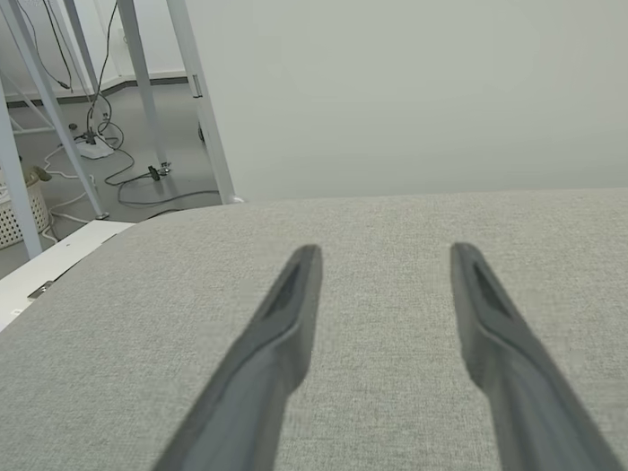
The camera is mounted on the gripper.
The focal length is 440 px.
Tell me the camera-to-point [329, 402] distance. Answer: ~250 mm
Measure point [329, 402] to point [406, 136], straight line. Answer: ~506 mm
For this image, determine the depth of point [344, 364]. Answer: ~271 mm
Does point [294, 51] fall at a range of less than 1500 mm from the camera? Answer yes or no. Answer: yes
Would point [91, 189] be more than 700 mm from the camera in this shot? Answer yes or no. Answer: yes
